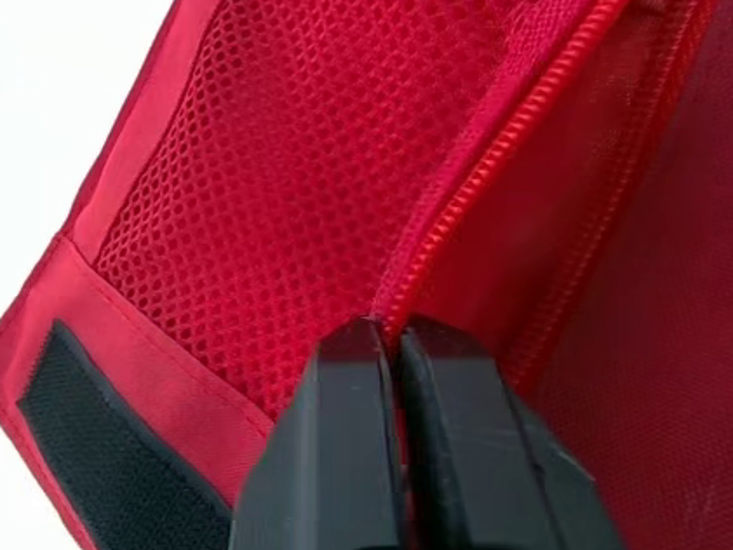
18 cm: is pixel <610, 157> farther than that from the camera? No
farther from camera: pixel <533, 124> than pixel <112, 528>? No
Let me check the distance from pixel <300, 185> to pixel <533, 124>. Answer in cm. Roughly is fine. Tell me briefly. 6 cm or so.
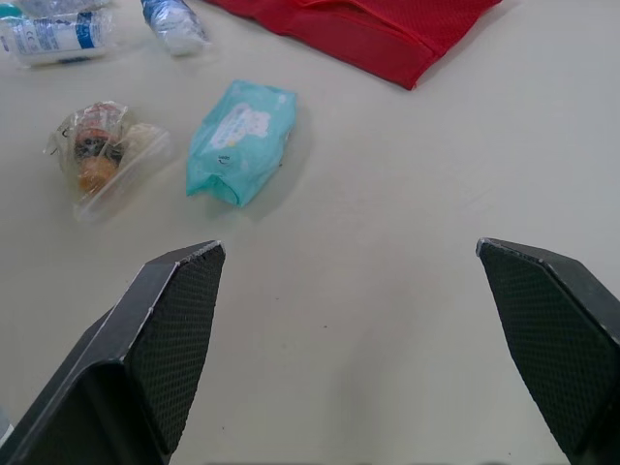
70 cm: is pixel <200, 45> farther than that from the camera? No
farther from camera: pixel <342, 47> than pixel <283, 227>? Yes
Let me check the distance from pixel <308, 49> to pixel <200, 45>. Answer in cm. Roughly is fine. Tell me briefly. 9 cm or so.
